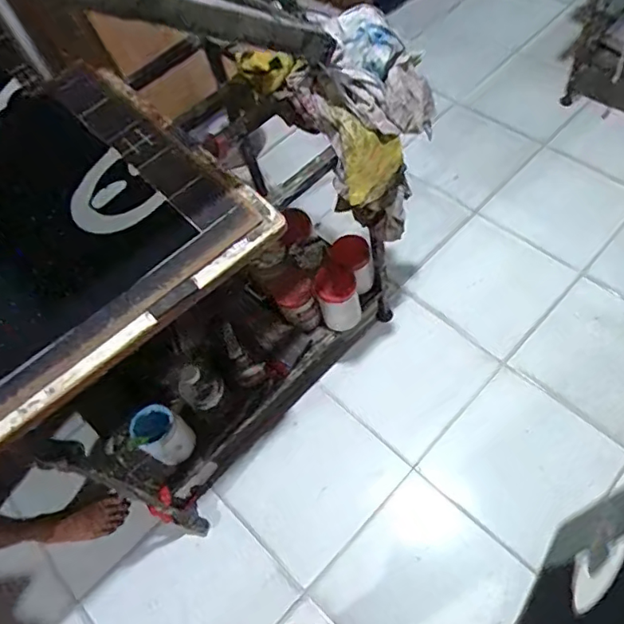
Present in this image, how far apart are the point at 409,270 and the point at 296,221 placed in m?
0.479

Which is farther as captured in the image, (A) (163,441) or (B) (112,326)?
(A) (163,441)

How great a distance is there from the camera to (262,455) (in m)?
1.465

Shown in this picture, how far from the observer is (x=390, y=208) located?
107.5 cm

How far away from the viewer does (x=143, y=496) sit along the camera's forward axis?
119.4 cm

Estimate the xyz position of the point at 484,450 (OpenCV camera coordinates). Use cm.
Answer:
(47.1, 37.9, 135.8)

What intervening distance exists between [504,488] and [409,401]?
34.6cm

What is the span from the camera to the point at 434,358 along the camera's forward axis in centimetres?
148.5

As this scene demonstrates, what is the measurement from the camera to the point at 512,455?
1.347m

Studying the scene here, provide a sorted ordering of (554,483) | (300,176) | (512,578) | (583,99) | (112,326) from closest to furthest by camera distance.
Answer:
(112,326)
(300,176)
(512,578)
(554,483)
(583,99)

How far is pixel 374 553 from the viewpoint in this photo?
1.272m

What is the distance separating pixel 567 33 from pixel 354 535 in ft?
7.386

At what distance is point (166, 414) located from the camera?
1.234 metres

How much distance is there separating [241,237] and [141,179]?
26.9cm

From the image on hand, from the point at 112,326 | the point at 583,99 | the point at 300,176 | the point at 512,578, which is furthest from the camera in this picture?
the point at 583,99

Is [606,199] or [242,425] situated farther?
[606,199]

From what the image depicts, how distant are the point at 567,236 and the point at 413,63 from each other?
1.061m

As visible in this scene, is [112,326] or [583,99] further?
[583,99]

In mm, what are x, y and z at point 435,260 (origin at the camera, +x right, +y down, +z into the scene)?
(409, -165, 1679)

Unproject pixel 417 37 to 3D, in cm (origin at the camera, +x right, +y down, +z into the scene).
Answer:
(51.0, -128.8, 248.3)

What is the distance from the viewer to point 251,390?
1350 mm

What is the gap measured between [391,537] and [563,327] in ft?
2.559

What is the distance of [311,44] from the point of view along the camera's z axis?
814mm
